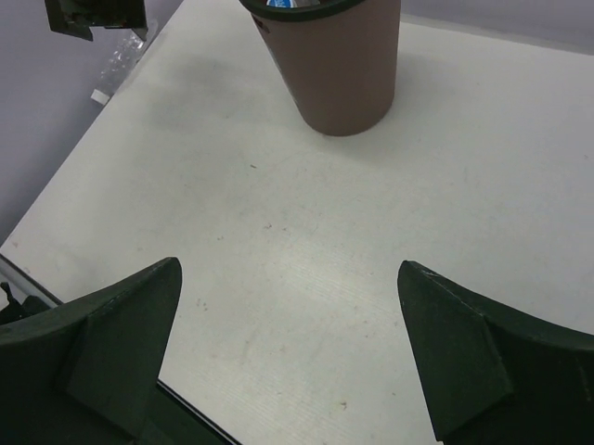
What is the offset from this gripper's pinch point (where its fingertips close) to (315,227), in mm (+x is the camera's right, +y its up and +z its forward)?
(32, 10, 386)

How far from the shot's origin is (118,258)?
1.994 ft

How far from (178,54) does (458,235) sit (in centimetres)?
65.0

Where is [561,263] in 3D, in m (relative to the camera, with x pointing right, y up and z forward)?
(0.320, -0.051, 0.434)

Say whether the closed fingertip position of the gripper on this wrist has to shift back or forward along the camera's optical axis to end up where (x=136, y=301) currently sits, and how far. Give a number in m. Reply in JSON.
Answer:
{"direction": "back", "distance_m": 0.042}

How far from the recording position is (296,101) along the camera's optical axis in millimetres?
545

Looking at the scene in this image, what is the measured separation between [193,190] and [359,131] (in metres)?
0.290

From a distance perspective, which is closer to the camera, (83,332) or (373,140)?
(83,332)

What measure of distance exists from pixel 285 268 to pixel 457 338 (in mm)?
434

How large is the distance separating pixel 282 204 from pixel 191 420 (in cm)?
32.4

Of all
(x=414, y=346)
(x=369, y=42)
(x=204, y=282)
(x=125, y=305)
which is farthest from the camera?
(x=204, y=282)

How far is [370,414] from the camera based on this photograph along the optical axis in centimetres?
42.8

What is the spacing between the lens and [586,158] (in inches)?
18.50

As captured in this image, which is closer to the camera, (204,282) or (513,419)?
(513,419)

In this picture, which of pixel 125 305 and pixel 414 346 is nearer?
pixel 125 305

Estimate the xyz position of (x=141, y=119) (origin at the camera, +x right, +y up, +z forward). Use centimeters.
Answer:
(-30.2, 20.1, 71.5)

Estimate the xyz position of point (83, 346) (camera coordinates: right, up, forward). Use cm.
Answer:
(-4.7, -2.8, 8.1)

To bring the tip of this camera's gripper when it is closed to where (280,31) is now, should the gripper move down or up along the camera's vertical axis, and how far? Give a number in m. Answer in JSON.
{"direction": "up", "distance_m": 0.223}

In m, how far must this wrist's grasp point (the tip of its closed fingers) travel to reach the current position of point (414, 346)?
0.056

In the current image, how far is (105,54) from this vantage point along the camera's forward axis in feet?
2.465

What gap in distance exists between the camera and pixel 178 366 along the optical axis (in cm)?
51.3

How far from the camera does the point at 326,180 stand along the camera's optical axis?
1.831 ft

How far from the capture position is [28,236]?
0.681m

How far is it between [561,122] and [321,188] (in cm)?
34.1

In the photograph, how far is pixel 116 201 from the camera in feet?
2.146

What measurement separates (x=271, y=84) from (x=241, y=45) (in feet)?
0.430

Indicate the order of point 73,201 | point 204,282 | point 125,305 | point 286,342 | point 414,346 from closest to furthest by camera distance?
point 125,305 → point 414,346 → point 286,342 → point 204,282 → point 73,201
